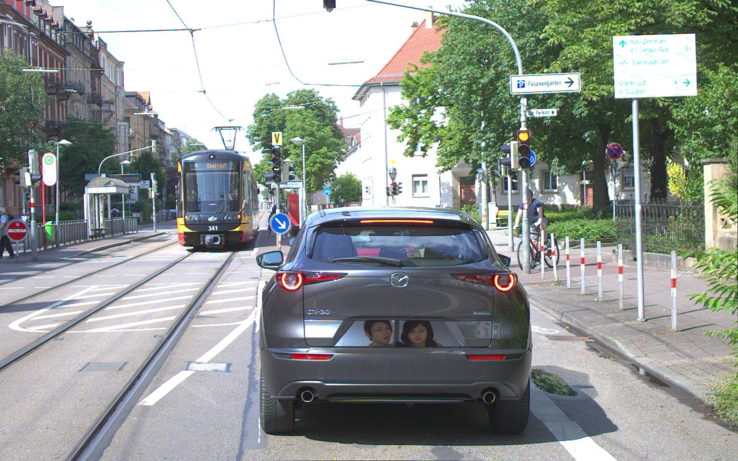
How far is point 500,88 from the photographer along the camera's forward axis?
4866 centimetres

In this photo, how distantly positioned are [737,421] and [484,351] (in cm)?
256

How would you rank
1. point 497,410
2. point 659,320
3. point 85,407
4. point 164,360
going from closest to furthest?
point 497,410, point 85,407, point 164,360, point 659,320

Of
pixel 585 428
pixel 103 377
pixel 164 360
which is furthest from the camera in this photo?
pixel 164 360

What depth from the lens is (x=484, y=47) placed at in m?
47.2

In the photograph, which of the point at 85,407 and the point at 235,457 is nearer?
the point at 235,457

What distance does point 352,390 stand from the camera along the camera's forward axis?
8.10m

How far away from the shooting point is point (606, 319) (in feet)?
56.3

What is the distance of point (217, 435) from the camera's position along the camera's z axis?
337 inches

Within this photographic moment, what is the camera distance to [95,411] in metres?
9.74

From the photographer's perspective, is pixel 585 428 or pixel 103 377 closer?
pixel 585 428

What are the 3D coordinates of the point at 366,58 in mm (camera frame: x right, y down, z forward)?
(-22, -7922, 62659)

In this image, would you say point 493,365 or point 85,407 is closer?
point 493,365

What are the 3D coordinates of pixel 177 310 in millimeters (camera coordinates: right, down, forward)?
(-2748, 1233, 19188)

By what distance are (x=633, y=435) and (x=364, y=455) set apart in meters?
2.10

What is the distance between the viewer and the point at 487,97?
156 feet

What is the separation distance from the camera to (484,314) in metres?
8.20

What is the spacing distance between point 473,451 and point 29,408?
367cm

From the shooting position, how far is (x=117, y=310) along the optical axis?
19462 millimetres

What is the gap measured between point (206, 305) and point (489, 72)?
95.7 feet

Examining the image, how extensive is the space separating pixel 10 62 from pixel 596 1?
49.1 meters

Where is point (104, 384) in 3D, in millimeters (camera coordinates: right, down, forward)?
(-2248, 1352, 11303)

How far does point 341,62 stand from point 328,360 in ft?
181
